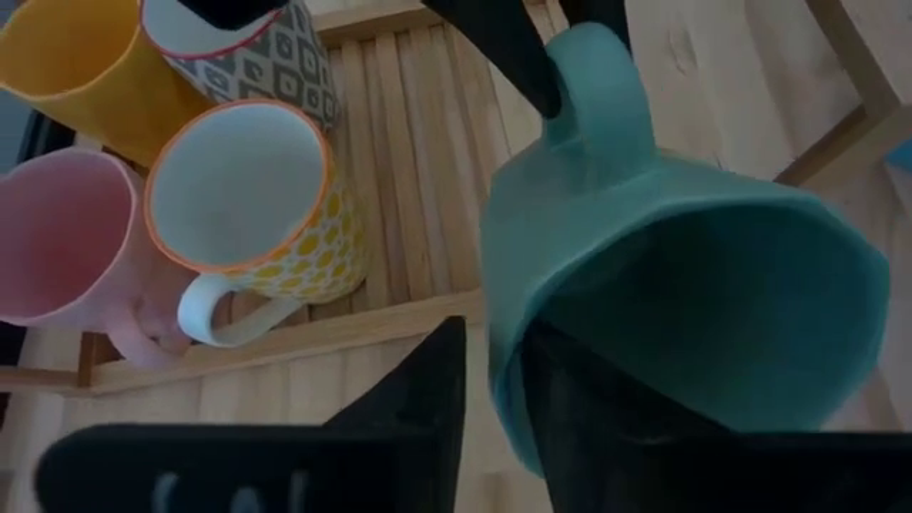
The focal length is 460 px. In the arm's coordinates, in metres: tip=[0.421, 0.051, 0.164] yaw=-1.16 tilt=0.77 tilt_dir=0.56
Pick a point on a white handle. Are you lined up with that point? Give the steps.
White handle: at (210, 285)
Going straight down, the gripper lands at: (501, 342)
Gap right in the picture ≈ -0.126 m
Gap up in the picture ≈ 0.042 m
Picture right, in the arm's axes = (cos(yaw), sin(yaw)) = (cos(-1.16), sin(-1.16)) = (0.399, -0.917)
Picture up, in the arm's axes = (-sin(yaw), cos(yaw)) = (0.917, 0.399)
Move = gap right × picture right + gap up × picture up = -0.126 × (0.399, -0.917) + 0.042 × (0.917, 0.399) = (-0.012, 0.132) m
Goal = tip + move = (0.421, 0.051) + (-0.012, 0.132) = (0.409, 0.183) m
Distance to move = √((-0.012)² + 0.132²) = 0.133 m
Lined up (within 0.02 m)? 0.133 ≥ 0.02, so no
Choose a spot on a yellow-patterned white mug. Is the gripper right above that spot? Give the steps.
Yellow-patterned white mug: at (254, 221)
Going straight down, the gripper lands at: (501, 342)
Gap right in the picture ≈ -0.119 m
Gap up in the picture ≈ 0.078 m
Picture right, in the arm's axes = (cos(yaw), sin(yaw)) = (cos(-1.16), sin(-1.16)) = (0.399, -0.917)
Picture up, in the arm's axes = (-sin(yaw), cos(yaw)) = (0.917, 0.399)
Move = gap right × picture right + gap up × picture up = -0.119 × (0.399, -0.917) + 0.078 × (0.917, 0.399) = (0.024, 0.140) m
Goal = tip + move = (0.421, 0.051) + (0.024, 0.140) = (0.445, 0.191) m
Distance to move = √(0.024² + 0.140²) = 0.142 m
Lined up (within 0.02 m)? 0.142 ≥ 0.02, so no
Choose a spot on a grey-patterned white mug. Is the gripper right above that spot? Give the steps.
Grey-patterned white mug: at (258, 61)
Going straight down, the gripper lands at: (501, 342)
Gap right in the picture ≈ -0.125 m
Gap up in the picture ≈ 0.166 m
Picture right, in the arm's axes = (cos(yaw), sin(yaw)) = (cos(-1.16), sin(-1.16)) = (0.399, -0.917)
Picture up, in the arm's axes = (-sin(yaw), cos(yaw)) = (0.917, 0.399)
Move = gap right × picture right + gap up × picture up = -0.125 × (0.399, -0.917) + 0.166 × (0.917, 0.399) = (0.102, 0.181) m
Goal = tip + move = (0.421, 0.051) + (0.102, 0.181) = (0.523, 0.232) m
Distance to move = √(0.102² + 0.181²) = 0.208 m
Lined up (within 0.02 m)? 0.208 ≥ 0.02, so no
